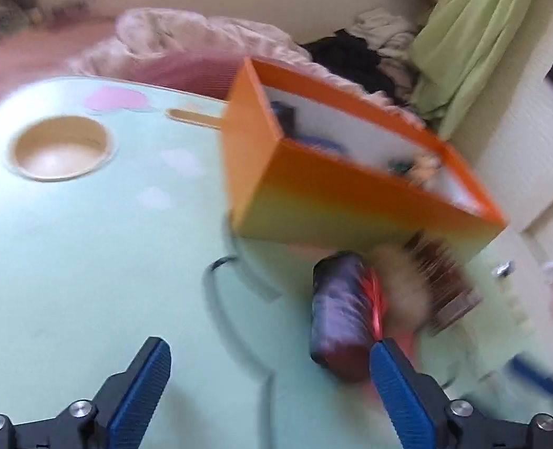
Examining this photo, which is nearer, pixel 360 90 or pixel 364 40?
pixel 360 90

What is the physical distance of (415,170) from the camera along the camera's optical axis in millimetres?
322

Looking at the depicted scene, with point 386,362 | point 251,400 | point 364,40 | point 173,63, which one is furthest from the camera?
point 364,40

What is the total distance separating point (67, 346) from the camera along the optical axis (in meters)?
0.11

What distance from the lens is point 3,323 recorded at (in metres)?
0.10

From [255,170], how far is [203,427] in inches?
5.09

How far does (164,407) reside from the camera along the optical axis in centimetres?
11.1

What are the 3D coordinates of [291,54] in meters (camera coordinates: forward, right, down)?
(0.694, 0.037, -0.407)

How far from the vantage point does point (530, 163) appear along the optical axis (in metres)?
0.79

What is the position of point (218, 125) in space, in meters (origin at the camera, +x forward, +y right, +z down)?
(0.278, -0.051, -0.090)

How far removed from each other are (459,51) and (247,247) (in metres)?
1.16

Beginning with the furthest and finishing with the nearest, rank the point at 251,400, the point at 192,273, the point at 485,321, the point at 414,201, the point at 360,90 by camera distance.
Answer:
1. the point at 360,90
2. the point at 485,321
3. the point at 414,201
4. the point at 192,273
5. the point at 251,400

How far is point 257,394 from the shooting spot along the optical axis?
0.431 feet

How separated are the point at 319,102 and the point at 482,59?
0.98m

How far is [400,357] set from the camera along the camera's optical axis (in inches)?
3.70

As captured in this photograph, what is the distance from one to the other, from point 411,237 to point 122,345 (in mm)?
204

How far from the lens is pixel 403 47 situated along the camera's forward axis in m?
1.12

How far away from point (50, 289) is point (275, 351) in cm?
11.5

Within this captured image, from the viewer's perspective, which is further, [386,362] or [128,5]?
[128,5]

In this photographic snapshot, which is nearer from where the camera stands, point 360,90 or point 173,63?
point 173,63

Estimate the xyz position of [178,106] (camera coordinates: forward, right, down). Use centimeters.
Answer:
(27.9, -9.0, -11.2)

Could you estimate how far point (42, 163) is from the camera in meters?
0.18

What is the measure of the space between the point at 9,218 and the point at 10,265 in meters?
0.03
